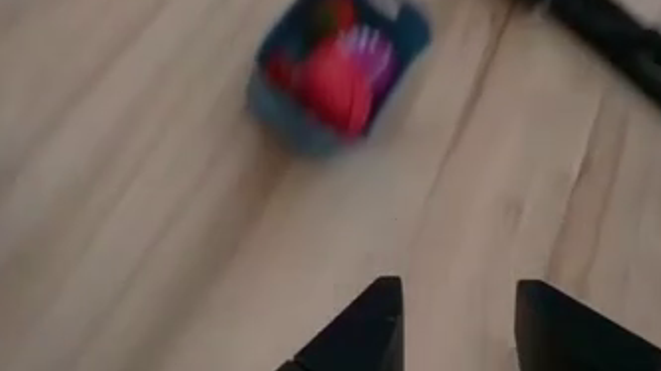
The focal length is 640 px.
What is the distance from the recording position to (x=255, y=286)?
0.462m

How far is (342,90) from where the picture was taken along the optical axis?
18.57 inches

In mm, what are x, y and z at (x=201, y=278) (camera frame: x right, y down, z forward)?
(-86, 64, 449)

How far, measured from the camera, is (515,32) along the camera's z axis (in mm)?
657

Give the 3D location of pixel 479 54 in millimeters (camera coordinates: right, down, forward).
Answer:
(147, -129, 625)

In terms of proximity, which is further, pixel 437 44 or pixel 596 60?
pixel 596 60

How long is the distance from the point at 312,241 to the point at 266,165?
0.067 m

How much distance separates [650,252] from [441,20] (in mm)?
323

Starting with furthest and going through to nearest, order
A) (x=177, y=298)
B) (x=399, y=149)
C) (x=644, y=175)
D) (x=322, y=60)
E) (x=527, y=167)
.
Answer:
(x=644, y=175), (x=527, y=167), (x=399, y=149), (x=322, y=60), (x=177, y=298)

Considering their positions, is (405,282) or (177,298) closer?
(177,298)

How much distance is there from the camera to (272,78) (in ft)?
1.535

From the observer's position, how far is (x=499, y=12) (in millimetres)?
657

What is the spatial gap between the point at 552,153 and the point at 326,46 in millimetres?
271

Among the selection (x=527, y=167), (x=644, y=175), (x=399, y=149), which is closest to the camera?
(x=399, y=149)

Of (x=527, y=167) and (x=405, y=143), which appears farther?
(x=527, y=167)

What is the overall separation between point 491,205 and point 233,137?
9.30 inches

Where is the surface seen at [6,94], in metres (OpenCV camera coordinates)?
(-0.207, -0.059, 0.439)

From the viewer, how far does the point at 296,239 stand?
1.593 feet

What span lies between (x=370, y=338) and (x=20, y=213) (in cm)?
39.0

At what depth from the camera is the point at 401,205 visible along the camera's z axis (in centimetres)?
53.2

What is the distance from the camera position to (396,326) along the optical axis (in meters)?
0.086

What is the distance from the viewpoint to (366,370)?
72mm
